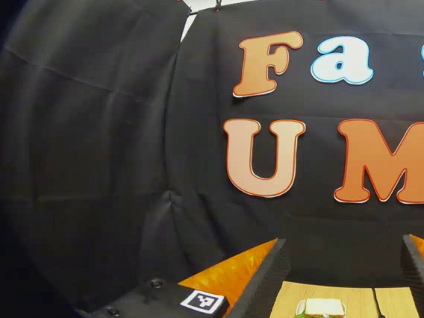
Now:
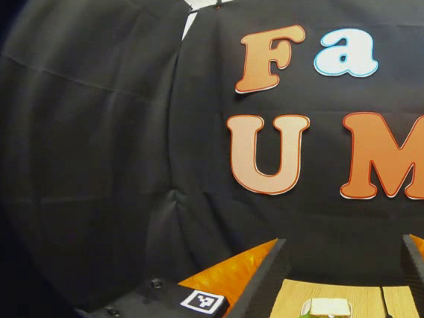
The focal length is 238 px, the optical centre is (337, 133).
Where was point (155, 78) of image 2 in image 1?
[153, 79]
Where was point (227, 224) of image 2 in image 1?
[221, 226]
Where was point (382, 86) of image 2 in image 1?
[377, 93]
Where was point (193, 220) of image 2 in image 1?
[188, 221]
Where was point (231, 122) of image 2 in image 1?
[227, 125]
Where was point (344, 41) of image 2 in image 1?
[341, 48]
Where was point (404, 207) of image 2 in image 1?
[395, 211]
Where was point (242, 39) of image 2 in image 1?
[241, 44]
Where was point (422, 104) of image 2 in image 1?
[415, 111]
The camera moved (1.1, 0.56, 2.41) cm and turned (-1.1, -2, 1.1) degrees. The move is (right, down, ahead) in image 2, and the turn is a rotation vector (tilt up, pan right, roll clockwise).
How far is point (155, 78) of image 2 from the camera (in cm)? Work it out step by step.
Same point in image 1: (153, 79)
Lens distortion: too large to triangulate
Depth ≈ 77.4 cm
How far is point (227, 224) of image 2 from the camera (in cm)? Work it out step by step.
Same point in image 1: (221, 226)
Lens distortion: too large to triangulate
Depth ≈ 79.8 cm
